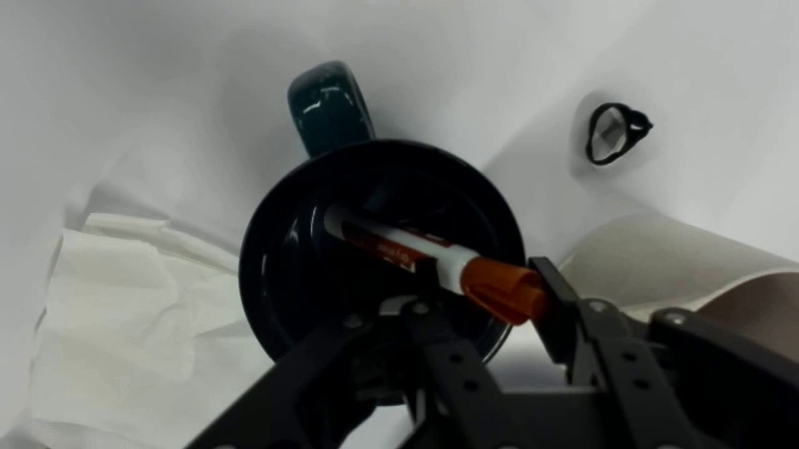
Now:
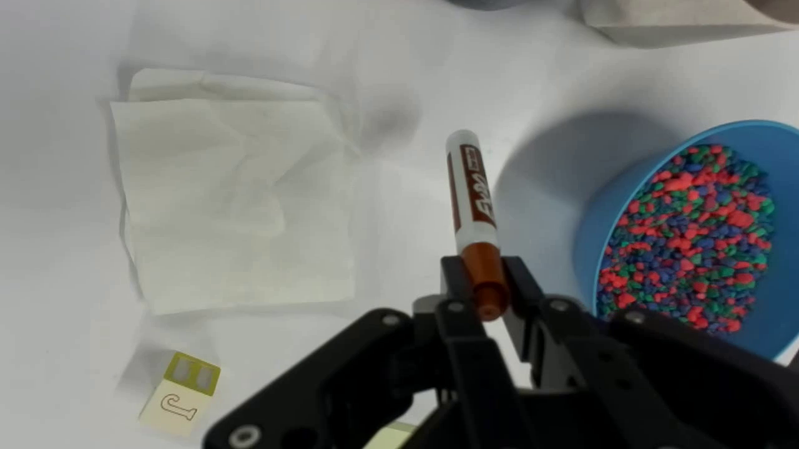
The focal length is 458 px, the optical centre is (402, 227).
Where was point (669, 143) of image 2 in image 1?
hidden
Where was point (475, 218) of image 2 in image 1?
moved
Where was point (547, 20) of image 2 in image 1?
hidden
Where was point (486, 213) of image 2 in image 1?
moved
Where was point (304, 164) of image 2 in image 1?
[228, 329]
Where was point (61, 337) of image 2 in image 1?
out of view
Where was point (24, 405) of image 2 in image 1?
out of view
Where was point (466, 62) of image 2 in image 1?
hidden
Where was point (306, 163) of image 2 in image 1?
[230, 329]
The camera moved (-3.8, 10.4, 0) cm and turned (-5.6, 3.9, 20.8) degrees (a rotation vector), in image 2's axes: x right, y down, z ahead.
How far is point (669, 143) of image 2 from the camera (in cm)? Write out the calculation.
Match in image 1: hidden, so can't triangulate
Depth by eye ≈ 31.9 cm
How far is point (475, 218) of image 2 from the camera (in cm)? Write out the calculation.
Match in image 1: it moved, so can't triangulate
Depth by eye ≈ 17.6 cm
